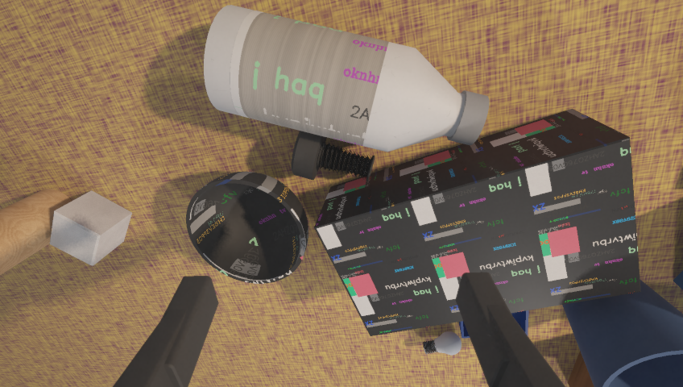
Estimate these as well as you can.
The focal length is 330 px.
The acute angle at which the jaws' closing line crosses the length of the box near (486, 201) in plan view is 23 deg.
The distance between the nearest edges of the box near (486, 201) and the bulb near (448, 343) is 7.2 cm.
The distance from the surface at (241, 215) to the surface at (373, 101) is 17.0 cm.
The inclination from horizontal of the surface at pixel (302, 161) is 1 deg.
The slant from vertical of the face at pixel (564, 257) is 90 deg.
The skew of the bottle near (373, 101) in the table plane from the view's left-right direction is 12 deg.
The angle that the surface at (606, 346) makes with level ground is 83 deg.
